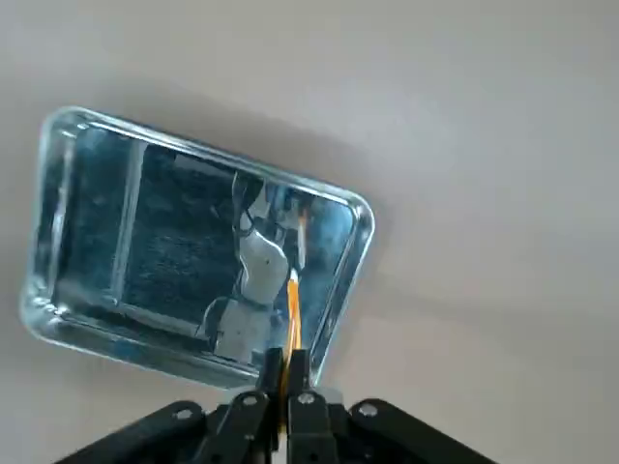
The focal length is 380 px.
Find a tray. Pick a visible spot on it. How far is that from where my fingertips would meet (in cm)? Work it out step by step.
Where the fingertips would meet: pixel (290, 364), depth ≈ 15.6 cm
Tray: pixel (170, 239), depth ≈ 32.4 cm
Ahead = object depth - fingertip depth = 32.4 - 15.6 = 16.8 cm
Right of the fingertips ≈ -11.3 cm
Down from the fingertips ≈ -5.0 cm
Straight-line distance = √(ahead² + right² + down²) = √(16.8² + (-11.3)² + (-5.0)²) = 20.9 cm
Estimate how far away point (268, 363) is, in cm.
13.3
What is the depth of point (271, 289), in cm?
33.4
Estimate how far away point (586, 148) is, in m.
0.30
